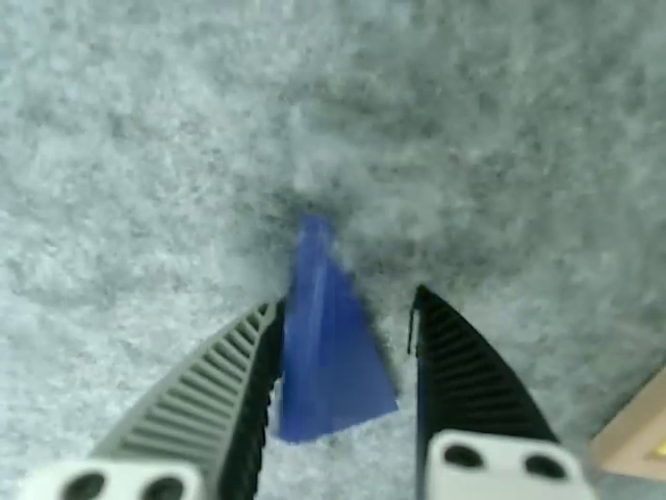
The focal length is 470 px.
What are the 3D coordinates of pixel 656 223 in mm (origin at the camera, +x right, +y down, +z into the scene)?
(70, -7, 102)

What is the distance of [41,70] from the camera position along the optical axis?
0.280 ft

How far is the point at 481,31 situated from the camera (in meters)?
0.080

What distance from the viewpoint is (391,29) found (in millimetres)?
81

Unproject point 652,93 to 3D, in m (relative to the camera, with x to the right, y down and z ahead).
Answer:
(0.058, -0.029, 0.085)

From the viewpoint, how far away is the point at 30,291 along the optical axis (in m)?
0.113

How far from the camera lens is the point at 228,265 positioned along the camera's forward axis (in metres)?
0.110

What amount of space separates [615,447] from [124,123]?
0.517 ft

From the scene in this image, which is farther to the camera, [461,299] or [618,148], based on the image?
[461,299]

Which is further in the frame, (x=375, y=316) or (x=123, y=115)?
(x=375, y=316)

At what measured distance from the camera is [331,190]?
99 millimetres

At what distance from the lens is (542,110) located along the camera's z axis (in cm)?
8.7

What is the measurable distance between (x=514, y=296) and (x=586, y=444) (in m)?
0.071

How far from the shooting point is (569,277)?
0.369 feet

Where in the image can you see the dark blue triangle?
[327, 354]

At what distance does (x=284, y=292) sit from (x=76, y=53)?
2.53 inches

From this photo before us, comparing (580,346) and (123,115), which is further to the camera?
(580,346)

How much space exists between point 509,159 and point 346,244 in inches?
1.52
